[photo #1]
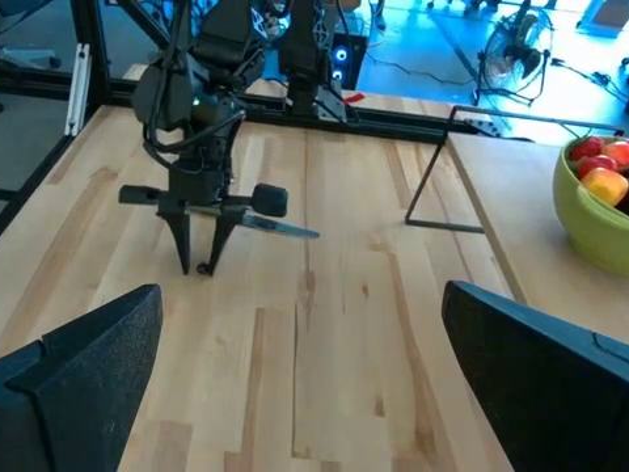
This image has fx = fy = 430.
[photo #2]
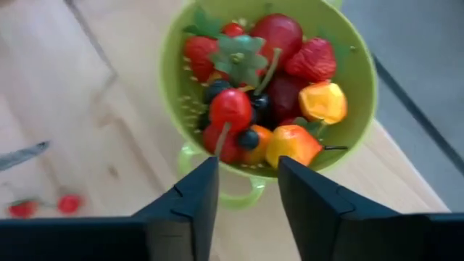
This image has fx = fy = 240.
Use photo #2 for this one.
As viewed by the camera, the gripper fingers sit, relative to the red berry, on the right.
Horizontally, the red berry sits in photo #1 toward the right.
